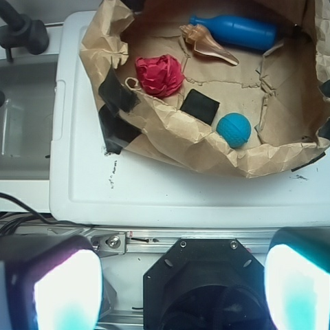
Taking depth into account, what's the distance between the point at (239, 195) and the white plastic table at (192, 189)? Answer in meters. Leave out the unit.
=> 0.060
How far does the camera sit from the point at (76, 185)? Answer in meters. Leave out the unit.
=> 0.298
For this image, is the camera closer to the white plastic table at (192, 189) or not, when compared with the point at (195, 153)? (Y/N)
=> N
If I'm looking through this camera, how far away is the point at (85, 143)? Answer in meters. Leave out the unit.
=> 0.303
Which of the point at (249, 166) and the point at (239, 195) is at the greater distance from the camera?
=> point at (239, 195)
